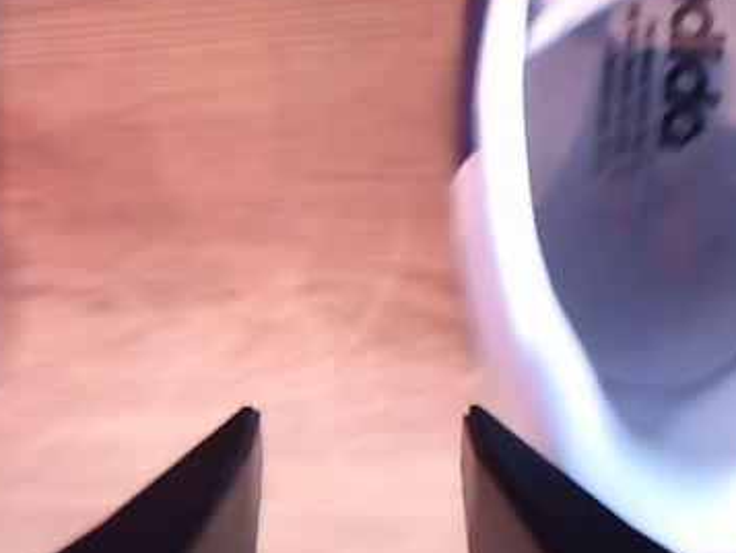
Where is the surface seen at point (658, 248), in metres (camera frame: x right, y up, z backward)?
(0.062, 0.006, -0.202)

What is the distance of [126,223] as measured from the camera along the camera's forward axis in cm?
25.0

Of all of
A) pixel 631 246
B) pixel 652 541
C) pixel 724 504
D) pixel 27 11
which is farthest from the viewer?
pixel 27 11

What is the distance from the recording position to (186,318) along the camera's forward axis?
0.822 ft

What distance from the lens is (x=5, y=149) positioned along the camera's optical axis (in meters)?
0.255

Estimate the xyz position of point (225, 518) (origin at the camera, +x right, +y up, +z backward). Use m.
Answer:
(-0.016, -0.027, -0.106)

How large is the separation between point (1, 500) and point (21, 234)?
78 millimetres

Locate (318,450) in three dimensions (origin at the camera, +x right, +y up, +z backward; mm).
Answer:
(-13, -46, -248)

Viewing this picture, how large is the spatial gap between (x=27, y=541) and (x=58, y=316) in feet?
0.222

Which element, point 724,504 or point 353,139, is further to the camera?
point 353,139

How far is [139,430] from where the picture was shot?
25.9 cm

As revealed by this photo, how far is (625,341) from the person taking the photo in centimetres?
20.2

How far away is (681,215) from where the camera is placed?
19.9cm

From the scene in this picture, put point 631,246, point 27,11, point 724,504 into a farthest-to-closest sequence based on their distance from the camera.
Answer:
point 27,11
point 631,246
point 724,504

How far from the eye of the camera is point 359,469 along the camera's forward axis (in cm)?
24.7

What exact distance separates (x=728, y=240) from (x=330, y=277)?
0.095 m

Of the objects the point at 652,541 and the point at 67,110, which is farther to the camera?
the point at 67,110

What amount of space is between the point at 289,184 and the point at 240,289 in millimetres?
31

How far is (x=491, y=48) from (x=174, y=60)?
0.382 ft

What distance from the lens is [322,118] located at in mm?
234

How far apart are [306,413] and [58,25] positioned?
0.122 m

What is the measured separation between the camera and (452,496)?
0.242m

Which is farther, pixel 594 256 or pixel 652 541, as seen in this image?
pixel 594 256
